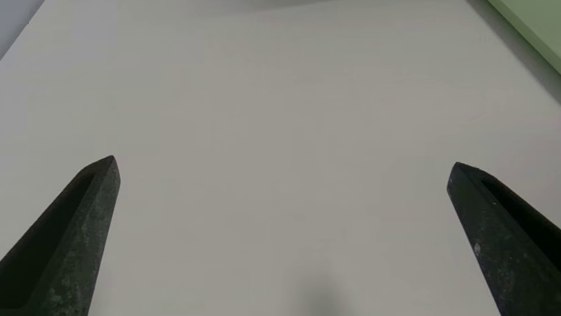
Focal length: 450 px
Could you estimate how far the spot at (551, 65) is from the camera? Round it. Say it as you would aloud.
Twenty-nine centimetres
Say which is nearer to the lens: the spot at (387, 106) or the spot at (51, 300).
The spot at (51, 300)
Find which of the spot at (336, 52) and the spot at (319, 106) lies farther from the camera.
The spot at (336, 52)
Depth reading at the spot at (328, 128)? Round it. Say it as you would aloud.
Twenty-eight centimetres
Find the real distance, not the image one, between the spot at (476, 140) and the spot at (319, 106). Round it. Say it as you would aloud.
Ten centimetres
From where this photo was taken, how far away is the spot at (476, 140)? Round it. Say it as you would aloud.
Twenty-six centimetres
